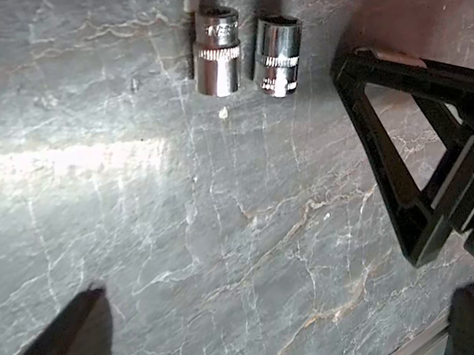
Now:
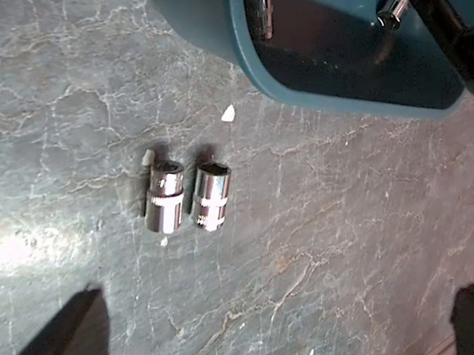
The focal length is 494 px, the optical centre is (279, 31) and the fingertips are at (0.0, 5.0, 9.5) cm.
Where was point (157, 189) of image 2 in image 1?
[206, 40]
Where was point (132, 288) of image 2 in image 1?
[188, 167]
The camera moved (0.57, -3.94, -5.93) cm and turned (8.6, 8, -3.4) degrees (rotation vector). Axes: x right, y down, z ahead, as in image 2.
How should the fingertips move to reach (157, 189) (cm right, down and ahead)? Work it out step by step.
Match in image 1: (206, 40)
Lens distortion: small, but non-square pixels can throw off triangulation
Depth by eye ≈ 21.1 cm
Right of the camera ≈ -5.2 cm
Down from the camera ≈ 6.3 cm
Offset = (right, down, depth) - fingertips = (-5.2, 6.3, 21.1) - (0.0, 5.0, 9.5) = (-5.2, 1.3, 11.6) cm
Would closing now pinch that exact spot? no
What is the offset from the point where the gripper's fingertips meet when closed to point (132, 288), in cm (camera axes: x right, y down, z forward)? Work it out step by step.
Match in image 1: (188, 167)
Lens distortion: small, but non-square pixels can throw off triangulation
Depth by eye ≈ 22.3 cm
Right of the camera ≈ -6.6 cm
Down from the camera ≈ 10.8 cm
Offset = (right, down, depth) - fingertips = (-6.6, 10.8, 22.3) - (0.0, 5.0, 9.5) = (-6.6, 5.8, 12.8) cm
Would closing now pinch that exact spot? no
